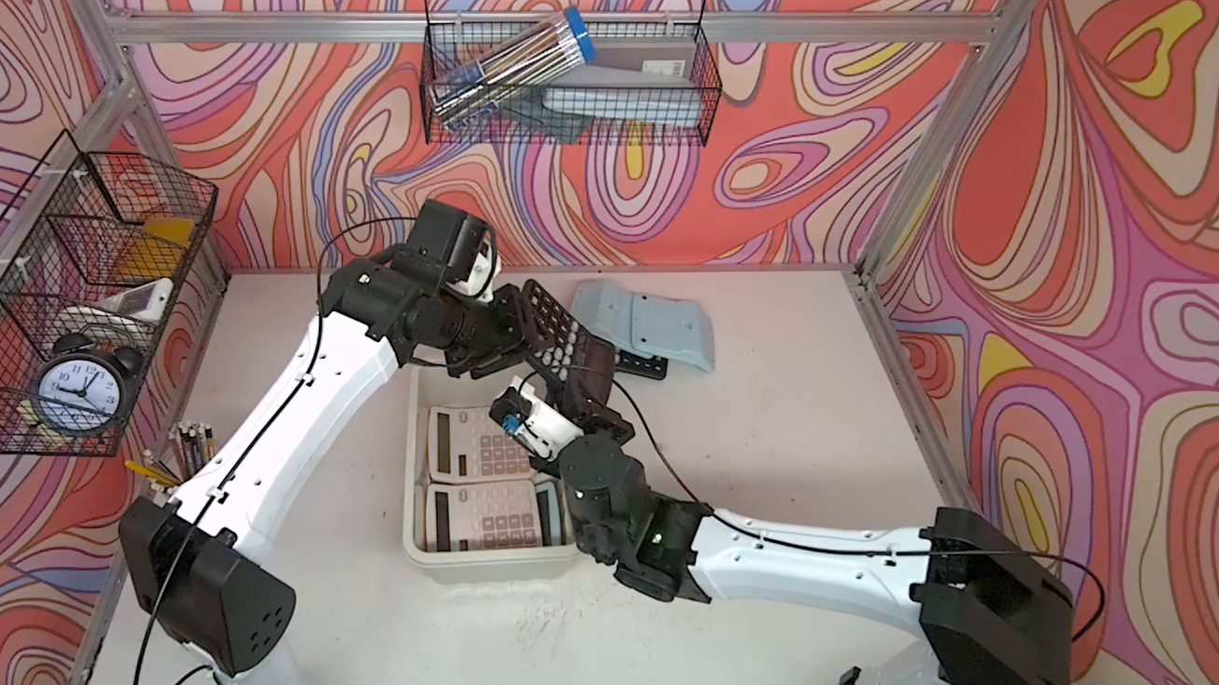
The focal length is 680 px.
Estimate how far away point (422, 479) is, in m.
0.933
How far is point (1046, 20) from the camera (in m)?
0.860
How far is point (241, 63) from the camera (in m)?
0.965
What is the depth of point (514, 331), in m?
0.660
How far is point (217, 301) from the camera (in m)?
1.235
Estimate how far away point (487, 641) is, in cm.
83.5
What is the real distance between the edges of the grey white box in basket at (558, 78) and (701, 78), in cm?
21.1
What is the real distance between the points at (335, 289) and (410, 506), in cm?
34.7
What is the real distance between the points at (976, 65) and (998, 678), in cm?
85.6
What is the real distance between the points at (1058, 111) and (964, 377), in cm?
38.4
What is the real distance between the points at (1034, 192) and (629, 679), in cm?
79.3
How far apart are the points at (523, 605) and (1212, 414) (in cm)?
73.9
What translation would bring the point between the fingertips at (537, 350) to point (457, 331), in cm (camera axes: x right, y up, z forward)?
-7.8, 2.1, -13.7
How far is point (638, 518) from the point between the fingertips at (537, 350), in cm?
22.7
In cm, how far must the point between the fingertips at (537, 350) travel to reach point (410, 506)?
23.3
